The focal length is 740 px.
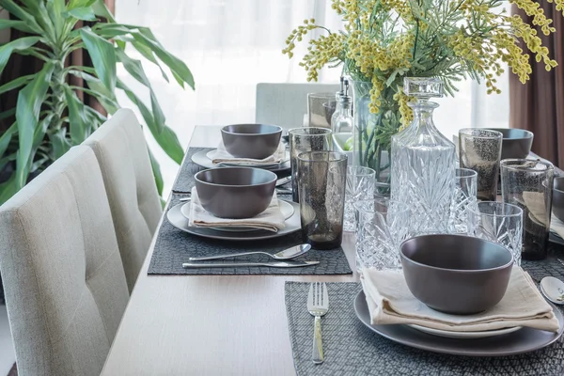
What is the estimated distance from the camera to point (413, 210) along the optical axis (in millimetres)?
1252

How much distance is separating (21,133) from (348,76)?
4.74 feet

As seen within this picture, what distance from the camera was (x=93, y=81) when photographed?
2.98 m

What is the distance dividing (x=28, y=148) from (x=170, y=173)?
5.01ft

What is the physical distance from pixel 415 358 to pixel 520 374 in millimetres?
117

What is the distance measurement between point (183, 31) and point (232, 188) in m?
2.57

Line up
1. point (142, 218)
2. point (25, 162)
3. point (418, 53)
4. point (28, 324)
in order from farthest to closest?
point (25, 162)
point (142, 218)
point (418, 53)
point (28, 324)

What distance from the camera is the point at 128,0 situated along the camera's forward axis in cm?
371

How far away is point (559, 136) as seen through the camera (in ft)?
11.5

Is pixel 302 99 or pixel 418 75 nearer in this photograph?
pixel 418 75

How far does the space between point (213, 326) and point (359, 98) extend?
2.15 feet

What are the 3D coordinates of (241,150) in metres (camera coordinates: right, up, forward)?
(-0.10, 0.09, 1.85)

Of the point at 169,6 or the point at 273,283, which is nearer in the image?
the point at 273,283

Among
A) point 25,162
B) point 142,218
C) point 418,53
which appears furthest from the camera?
point 25,162

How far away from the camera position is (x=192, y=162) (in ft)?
6.34

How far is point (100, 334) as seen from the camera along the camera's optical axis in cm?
134

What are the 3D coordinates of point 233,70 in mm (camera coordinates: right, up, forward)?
(-248, 604, 3807)

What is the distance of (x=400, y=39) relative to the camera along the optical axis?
1.39 meters

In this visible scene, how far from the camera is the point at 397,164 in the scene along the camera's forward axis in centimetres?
134

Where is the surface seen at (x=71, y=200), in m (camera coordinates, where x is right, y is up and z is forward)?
(-0.38, -0.02, 1.33)

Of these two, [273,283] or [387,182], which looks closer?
[273,283]

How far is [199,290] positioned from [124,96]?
299 centimetres

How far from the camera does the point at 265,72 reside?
151 inches
